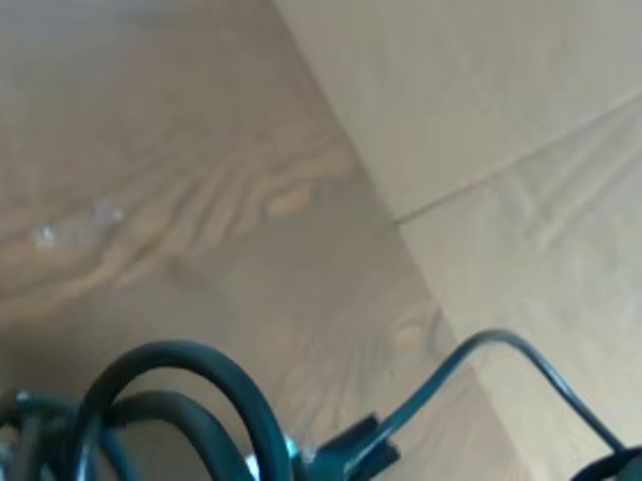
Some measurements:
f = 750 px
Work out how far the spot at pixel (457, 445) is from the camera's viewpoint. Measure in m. Maybe 0.788 meters.
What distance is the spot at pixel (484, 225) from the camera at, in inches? Somewhere near 35.3 inches.
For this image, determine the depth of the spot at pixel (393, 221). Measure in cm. It's 93.0 centimeters away.
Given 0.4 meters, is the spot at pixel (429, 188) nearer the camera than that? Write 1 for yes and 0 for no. 0
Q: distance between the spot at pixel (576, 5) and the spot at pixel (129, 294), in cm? Looks like 58.6 centimeters.
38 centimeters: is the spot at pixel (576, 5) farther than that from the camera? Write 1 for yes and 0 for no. 1
